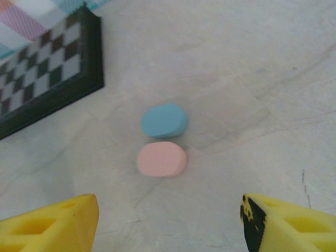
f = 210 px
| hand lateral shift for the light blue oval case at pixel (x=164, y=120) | left by 0.4 cm |
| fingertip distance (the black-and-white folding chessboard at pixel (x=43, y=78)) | 40.2 cm |
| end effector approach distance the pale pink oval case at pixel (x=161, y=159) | 13.2 cm |
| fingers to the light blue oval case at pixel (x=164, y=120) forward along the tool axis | 16.6 cm |
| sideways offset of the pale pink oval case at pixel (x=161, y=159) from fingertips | left by 0.6 cm |
